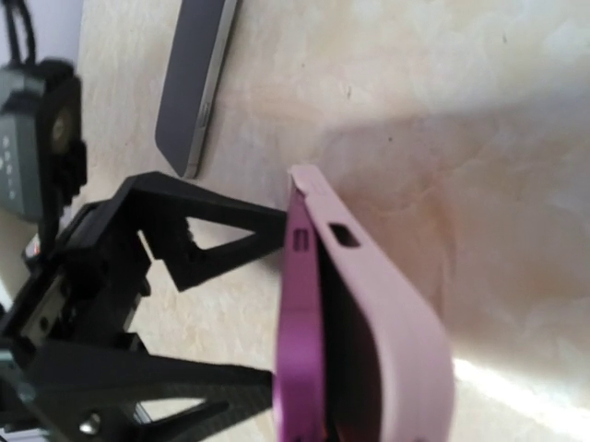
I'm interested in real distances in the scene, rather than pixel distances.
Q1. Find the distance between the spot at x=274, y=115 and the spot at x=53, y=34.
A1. about 54.8 cm

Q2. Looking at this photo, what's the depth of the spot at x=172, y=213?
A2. about 23.0 cm

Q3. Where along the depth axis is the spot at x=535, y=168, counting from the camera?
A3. about 13.5 cm

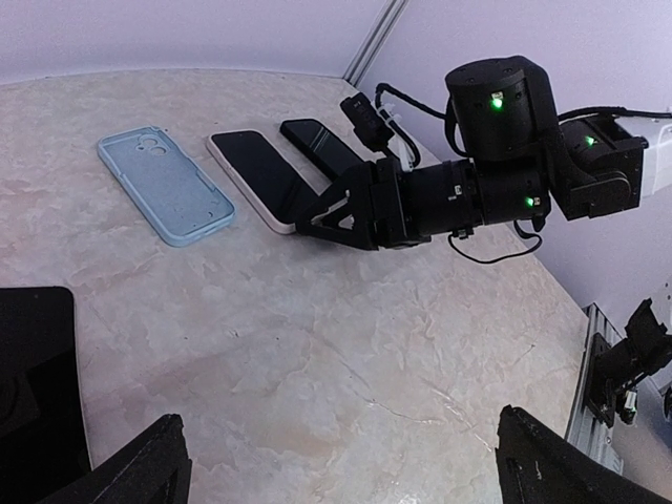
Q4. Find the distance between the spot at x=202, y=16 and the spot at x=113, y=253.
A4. about 41.3 cm

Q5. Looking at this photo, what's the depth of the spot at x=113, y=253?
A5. about 24.4 cm

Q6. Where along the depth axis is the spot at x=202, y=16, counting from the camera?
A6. about 45.3 cm

